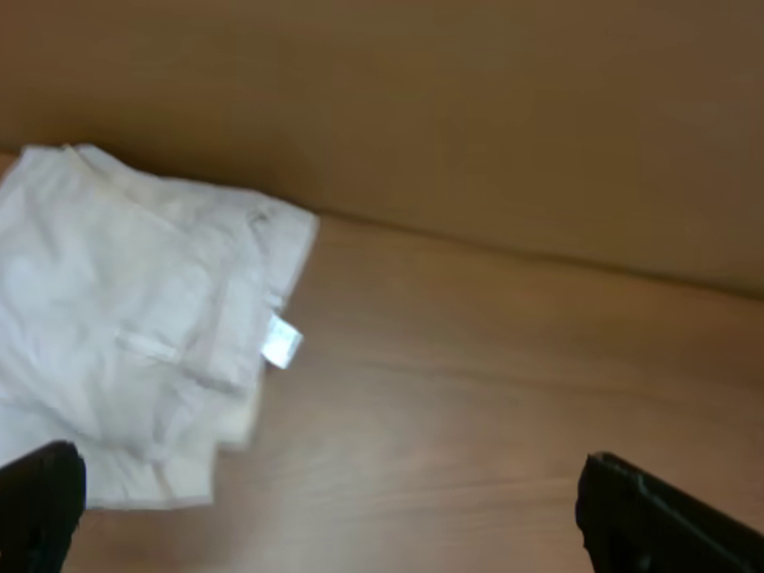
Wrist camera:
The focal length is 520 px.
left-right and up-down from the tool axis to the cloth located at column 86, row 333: left 19.3 centimeters and down 13.6 centimeters
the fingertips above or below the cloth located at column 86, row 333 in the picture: below
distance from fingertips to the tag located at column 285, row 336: 38.7 centimeters
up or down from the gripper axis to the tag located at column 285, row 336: down
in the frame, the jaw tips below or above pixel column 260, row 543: above
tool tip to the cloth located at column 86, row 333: 36.1 centimeters
